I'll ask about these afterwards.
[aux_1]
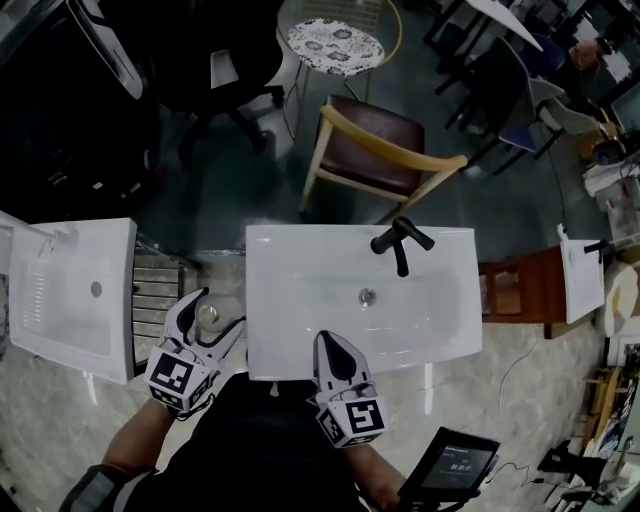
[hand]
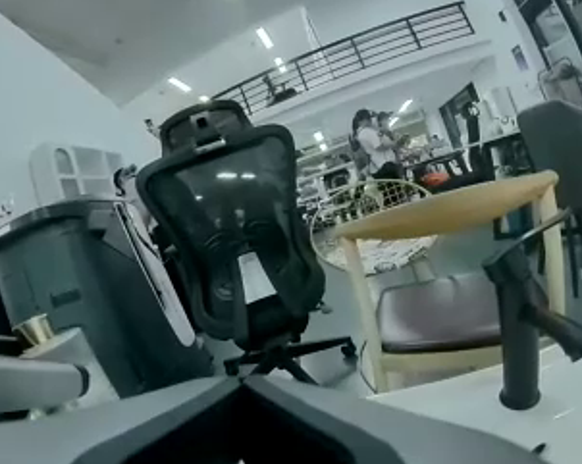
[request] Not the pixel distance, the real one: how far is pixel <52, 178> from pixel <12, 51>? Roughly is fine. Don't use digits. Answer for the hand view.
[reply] One hundred forty-nine centimetres
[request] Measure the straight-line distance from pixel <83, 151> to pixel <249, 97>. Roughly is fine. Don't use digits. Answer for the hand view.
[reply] Three hundred ninety-nine centimetres
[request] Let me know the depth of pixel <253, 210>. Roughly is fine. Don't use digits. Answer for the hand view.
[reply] Ninety-four centimetres
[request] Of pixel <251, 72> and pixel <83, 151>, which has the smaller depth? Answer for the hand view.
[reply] Pixel <83, 151>
